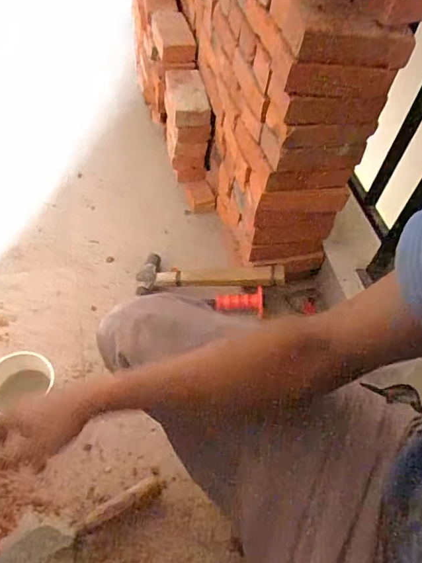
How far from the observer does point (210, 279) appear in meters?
0.900

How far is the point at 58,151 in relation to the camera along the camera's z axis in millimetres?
1539

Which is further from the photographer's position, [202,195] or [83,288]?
[202,195]

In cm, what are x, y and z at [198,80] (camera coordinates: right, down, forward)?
(-2.7, -43.8, 99.2)

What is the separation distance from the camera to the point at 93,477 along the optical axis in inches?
29.06

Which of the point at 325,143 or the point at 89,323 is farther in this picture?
the point at 89,323

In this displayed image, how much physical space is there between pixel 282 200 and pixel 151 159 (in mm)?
631

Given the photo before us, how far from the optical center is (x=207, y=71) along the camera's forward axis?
96.0 cm

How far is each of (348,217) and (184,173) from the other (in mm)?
444

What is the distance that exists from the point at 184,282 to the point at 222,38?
18.04 inches

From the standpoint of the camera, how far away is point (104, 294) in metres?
0.939

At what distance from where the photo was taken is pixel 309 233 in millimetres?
868

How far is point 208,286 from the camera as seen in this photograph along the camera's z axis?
90.5 centimetres

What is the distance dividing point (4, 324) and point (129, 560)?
1.562 ft

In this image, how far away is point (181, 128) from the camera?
0.986m

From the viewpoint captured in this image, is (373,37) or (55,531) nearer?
(373,37)

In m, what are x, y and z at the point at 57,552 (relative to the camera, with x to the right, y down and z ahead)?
(-0.221, 0.391, 0.659)

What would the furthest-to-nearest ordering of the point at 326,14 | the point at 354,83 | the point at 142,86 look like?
the point at 142,86 > the point at 354,83 > the point at 326,14

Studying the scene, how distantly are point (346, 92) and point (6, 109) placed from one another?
1318mm

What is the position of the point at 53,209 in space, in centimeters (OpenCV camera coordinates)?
(-36.0, -16.5, 103.5)

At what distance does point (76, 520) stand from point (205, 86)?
863 millimetres

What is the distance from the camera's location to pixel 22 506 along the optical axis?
0.708 meters

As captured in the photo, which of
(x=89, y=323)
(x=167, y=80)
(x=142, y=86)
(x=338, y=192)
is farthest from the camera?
(x=142, y=86)
